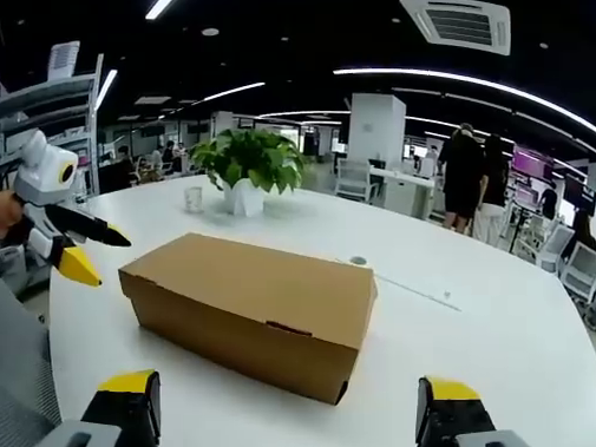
(1) the depth at the spot at [380, 138]?
(1) 39.5 feet
(2) 25.8 feet
(3) 60.5 feet
(4) 16.9 feet
Solution: (4)
(2) Can you tell me which is farther away, the spot at [381, 191] or the spot at [414, 150]?
(1) the spot at [381, 191]
(2) the spot at [414, 150]
Solution: (2)
(3) For this image, determine the depth of the spot at [374, 425].
(1) 1.0 feet
(2) 0.6 feet
Solution: (2)
(4) How far is the spot at [380, 138] to the spot at [381, 191]?
(1) 7.7 feet
(2) 15.3 feet
Solution: (1)
(5) In terms of distance to the camera, which is greater: the spot at [146, 303] or the spot at [157, 251]?
(1) the spot at [157, 251]
(2) the spot at [146, 303]
Solution: (1)
